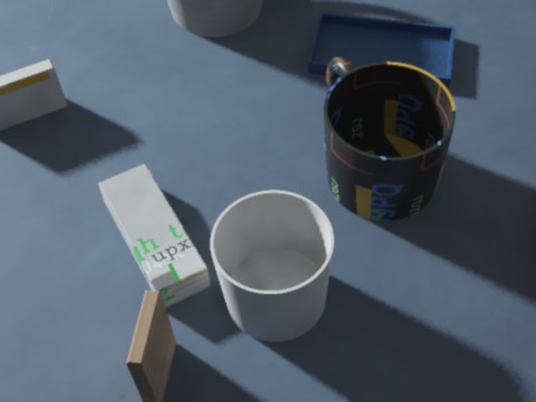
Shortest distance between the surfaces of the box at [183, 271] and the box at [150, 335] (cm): 2 centimeters
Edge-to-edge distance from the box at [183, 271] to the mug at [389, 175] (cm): 9 centimeters
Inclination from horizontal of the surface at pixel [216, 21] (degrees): 84°
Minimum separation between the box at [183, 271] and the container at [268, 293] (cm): 1 centimeter
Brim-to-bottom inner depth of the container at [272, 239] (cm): 5 centimeters
